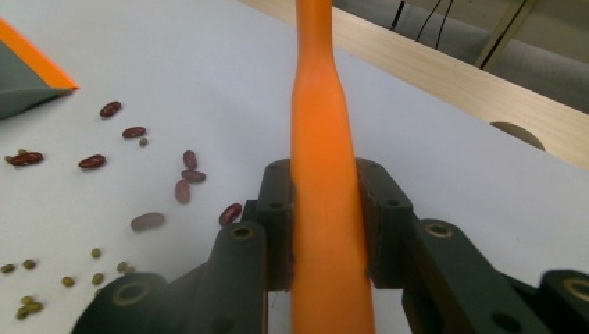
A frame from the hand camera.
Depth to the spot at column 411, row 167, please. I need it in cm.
20.1 centimetres
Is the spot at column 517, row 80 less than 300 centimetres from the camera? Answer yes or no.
yes
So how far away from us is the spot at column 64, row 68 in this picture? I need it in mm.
248 millimetres
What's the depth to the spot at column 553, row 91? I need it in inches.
49.2 inches
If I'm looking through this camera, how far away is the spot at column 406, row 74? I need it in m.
0.293 metres
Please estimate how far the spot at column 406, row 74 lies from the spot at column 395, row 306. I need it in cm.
22.2 centimetres
